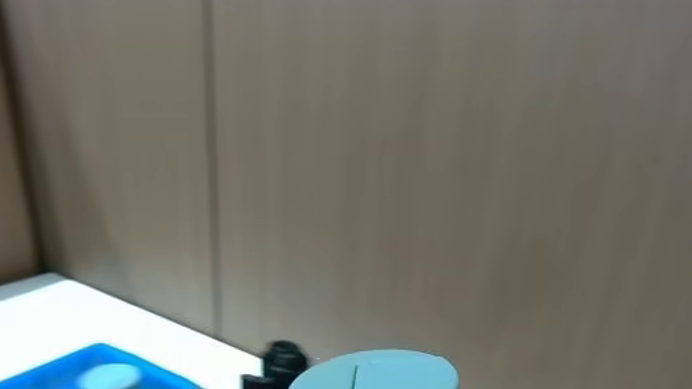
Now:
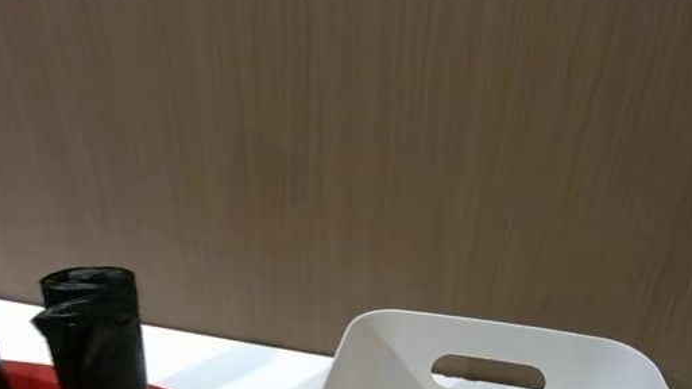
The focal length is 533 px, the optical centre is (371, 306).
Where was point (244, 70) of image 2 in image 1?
[524, 226]
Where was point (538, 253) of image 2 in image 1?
out of view
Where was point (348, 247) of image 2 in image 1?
[585, 383]
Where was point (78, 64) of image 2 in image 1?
[385, 202]
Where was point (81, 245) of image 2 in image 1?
[342, 335]
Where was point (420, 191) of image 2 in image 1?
[669, 347]
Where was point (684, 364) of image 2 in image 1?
out of view
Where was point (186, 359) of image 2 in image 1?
out of view
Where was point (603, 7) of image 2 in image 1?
out of view
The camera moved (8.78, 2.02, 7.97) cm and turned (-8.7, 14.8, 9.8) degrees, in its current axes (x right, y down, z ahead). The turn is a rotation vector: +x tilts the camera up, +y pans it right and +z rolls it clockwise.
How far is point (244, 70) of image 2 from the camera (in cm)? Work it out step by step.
In image 1: (524, 226)
Lens distortion: small
With the camera's turn undone = (524, 226) rotated by (8.7, -14.8, -9.8) degrees = (363, 132)
Shift in x = 363 - 244 = 119 px
Pixels from centre = 363 - 371 = -8 px
Depth = (focal length × move right - pixels from centre × move ahead) / shift = (533 × 8.78 - (-8) × 7.97) / 119 = (4679.74 - (-63.76)) / 119 = 4743.5 / 119 = 39.9 cm
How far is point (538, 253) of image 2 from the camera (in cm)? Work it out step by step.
In image 1: out of view, so can't triangulate
Depth ≈ 41.5 cm
